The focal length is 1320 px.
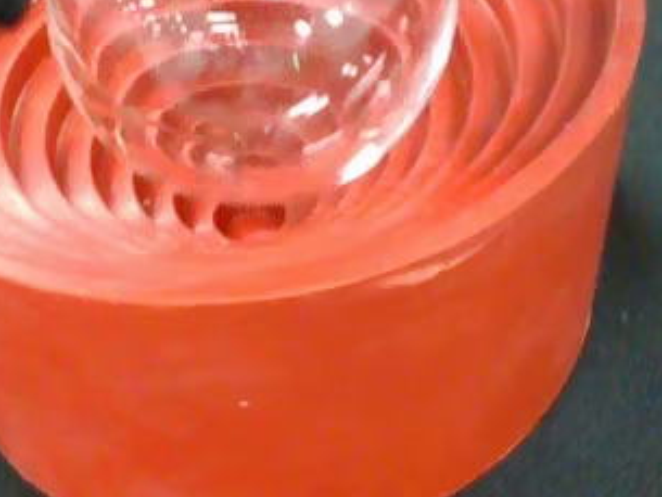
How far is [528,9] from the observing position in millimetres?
166

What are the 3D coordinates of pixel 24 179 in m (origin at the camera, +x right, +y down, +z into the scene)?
(-0.038, -0.009, 0.164)

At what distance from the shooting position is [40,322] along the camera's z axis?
13.4 cm

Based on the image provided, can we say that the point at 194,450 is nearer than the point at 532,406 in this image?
Yes

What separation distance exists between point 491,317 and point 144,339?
3.8 cm

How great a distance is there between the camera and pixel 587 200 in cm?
14.8

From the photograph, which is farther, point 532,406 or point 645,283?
point 645,283

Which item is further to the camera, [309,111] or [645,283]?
[645,283]

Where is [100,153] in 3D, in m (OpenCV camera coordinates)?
(-0.030, -0.013, 0.172)

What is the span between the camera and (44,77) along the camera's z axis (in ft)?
0.57

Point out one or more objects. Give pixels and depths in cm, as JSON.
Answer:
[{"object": "red ribbed stand", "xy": [237, 348], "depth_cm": 13.2}]

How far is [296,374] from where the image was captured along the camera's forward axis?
13.6 cm

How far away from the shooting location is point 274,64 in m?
0.15

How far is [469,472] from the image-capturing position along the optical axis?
0.17 meters

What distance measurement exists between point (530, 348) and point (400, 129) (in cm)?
3.0

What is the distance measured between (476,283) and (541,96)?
0.03 m

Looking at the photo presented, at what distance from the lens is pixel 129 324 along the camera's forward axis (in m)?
0.13

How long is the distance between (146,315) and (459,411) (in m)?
0.04
